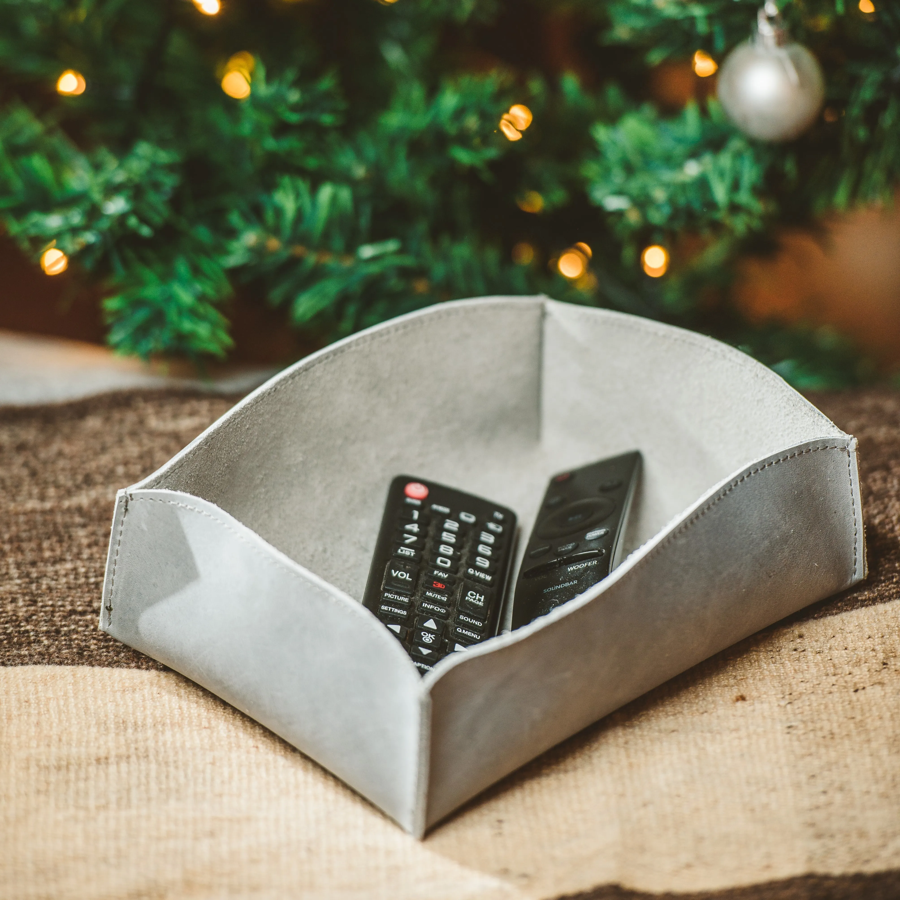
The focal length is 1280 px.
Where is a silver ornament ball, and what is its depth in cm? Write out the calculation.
Pixel: (770, 84)
Opposite edges: (761, 10), (779, 139)
Size in pixels = sqrt((779 - 761)^2 + (139 - 10)^2) = 130 px
True size: about 6.7 cm
Depth = focal length * true size / size in pixels = 1280 * 6.7 / 130 = 66.0 cm
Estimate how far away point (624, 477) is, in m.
0.606
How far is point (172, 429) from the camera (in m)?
0.720
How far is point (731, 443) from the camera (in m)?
0.578
